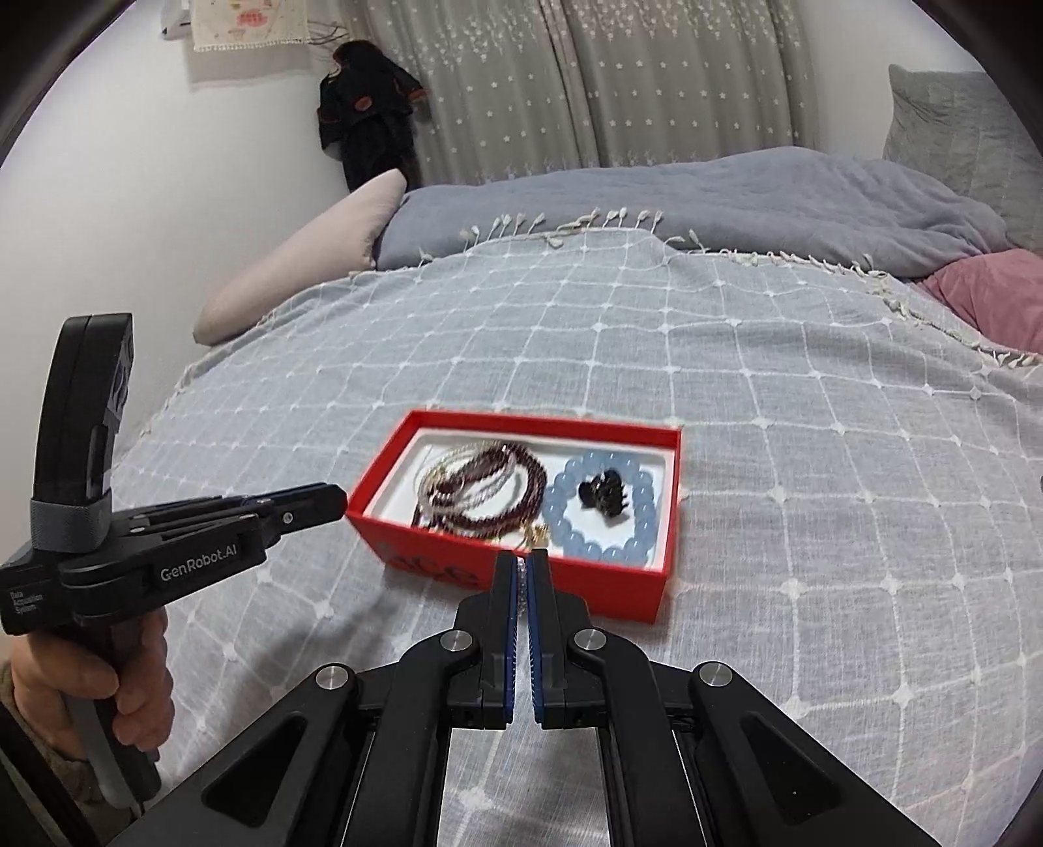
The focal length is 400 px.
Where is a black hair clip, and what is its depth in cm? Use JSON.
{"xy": [603, 495], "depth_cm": 19.9}
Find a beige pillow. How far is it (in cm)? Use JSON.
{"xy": [327, 248], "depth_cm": 74.4}
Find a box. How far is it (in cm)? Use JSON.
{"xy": [382, 504], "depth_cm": 23.6}
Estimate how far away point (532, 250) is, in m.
0.633
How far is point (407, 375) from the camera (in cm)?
41.8
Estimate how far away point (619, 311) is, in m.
0.437
